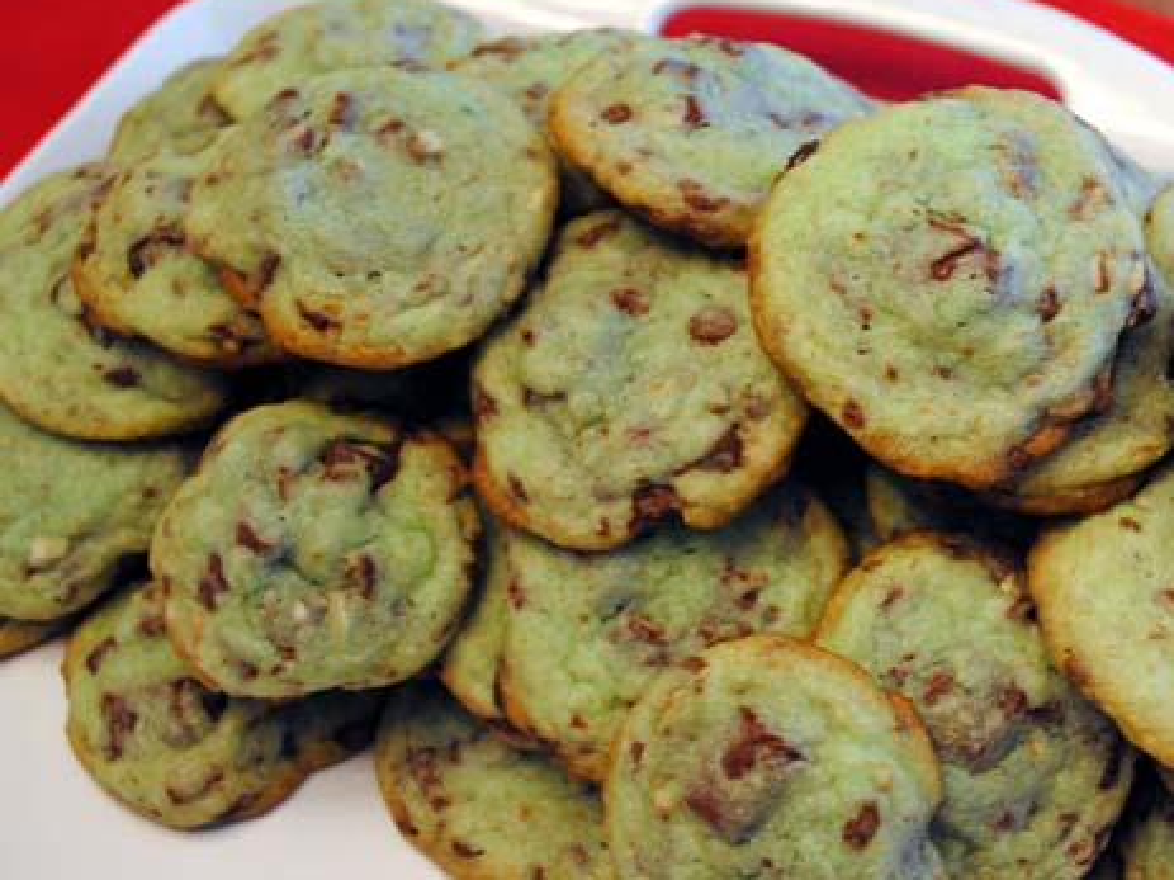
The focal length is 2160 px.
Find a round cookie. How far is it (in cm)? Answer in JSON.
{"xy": [949, 282], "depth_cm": 36.4}
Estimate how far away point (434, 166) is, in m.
0.400
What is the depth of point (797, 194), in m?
0.375
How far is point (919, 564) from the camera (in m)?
0.385
